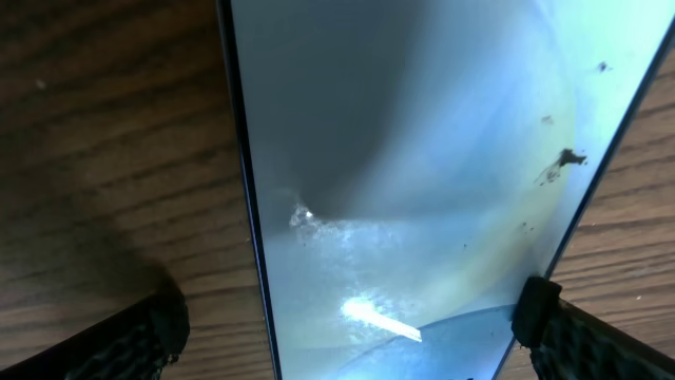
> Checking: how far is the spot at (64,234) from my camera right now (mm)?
82
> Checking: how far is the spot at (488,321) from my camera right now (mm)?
105
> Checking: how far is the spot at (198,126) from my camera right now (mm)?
69
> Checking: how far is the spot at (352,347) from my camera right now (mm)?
107
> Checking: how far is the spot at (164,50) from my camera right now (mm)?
61
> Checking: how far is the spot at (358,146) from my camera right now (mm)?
73
